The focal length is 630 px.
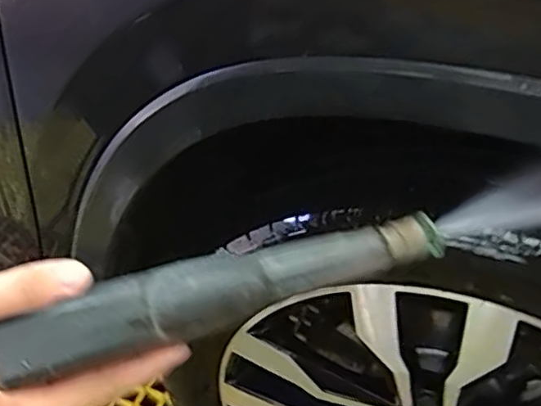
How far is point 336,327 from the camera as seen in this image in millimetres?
853

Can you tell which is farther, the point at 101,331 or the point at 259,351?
the point at 259,351

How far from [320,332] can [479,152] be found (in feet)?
1.259

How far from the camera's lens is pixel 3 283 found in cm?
28.8

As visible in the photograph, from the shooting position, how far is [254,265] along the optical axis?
0.359 metres

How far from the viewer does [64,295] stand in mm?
301

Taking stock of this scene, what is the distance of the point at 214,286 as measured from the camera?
0.334 meters

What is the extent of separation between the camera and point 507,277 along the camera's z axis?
0.563m

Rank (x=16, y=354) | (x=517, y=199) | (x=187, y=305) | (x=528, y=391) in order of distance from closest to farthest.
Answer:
1. (x=16, y=354)
2. (x=187, y=305)
3. (x=517, y=199)
4. (x=528, y=391)

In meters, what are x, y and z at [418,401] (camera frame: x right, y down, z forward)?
(0.170, 0.229, 0.734)

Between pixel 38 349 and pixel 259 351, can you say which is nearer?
pixel 38 349

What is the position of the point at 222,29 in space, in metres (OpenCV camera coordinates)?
(-0.073, -0.262, 0.953)

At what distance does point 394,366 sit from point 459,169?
22.3 cm

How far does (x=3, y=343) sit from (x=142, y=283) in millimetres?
69

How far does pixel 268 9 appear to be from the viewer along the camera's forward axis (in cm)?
89.9

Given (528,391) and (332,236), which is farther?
(528,391)

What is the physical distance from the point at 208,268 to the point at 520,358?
1.745ft

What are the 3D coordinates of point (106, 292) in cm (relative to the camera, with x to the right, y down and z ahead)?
(-8.0, 4.4, 30.7)

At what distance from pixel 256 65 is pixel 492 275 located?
0.910 feet

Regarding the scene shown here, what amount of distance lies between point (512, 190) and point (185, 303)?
10.35 inches

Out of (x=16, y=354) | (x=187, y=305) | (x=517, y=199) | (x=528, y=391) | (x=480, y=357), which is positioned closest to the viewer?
(x=16, y=354)

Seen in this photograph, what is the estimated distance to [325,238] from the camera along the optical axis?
0.391m

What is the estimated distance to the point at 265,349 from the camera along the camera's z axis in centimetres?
73.0
